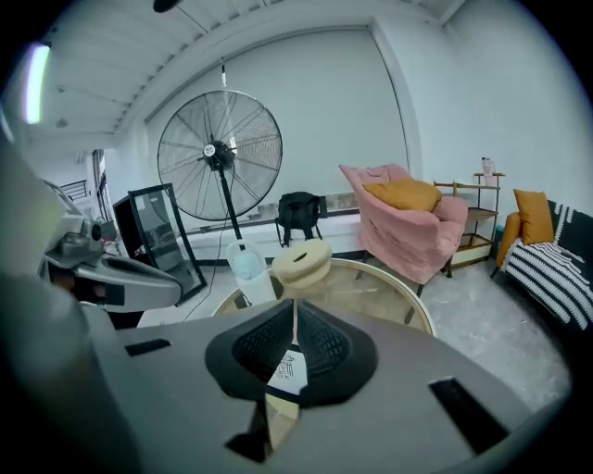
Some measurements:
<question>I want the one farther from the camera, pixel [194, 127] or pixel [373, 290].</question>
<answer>Pixel [194, 127]</answer>
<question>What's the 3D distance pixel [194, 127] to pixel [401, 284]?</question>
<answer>123.4 centimetres</answer>
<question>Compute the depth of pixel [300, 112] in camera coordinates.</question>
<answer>109.5 centimetres</answer>
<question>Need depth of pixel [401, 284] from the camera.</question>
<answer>35.6 centimetres</answer>
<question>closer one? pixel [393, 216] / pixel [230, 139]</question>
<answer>Pixel [393, 216]</answer>
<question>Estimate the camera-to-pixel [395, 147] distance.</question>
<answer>105.8 centimetres</answer>
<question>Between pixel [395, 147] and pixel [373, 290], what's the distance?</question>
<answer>137.2 centimetres</answer>
